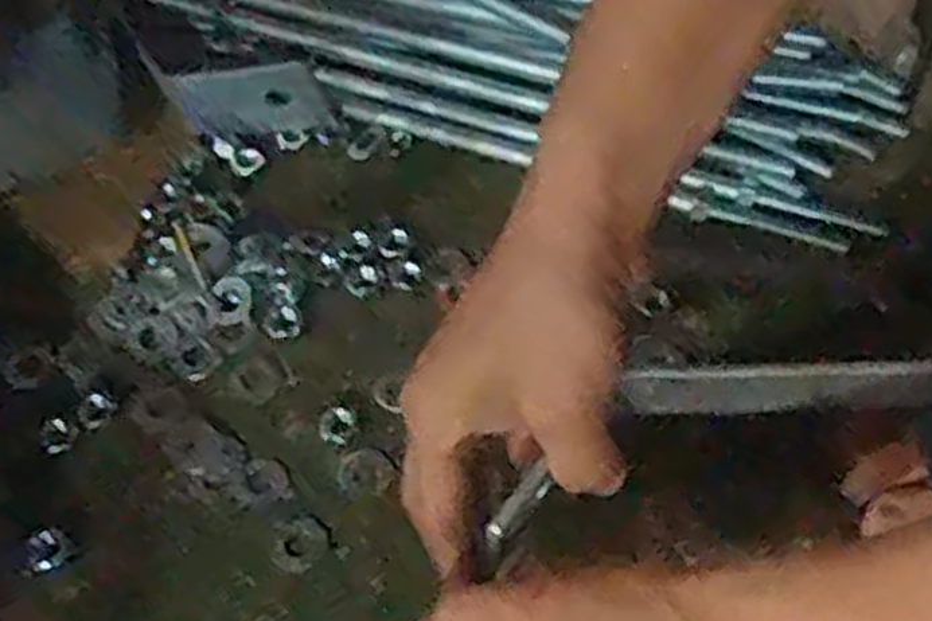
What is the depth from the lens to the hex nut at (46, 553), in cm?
45.7
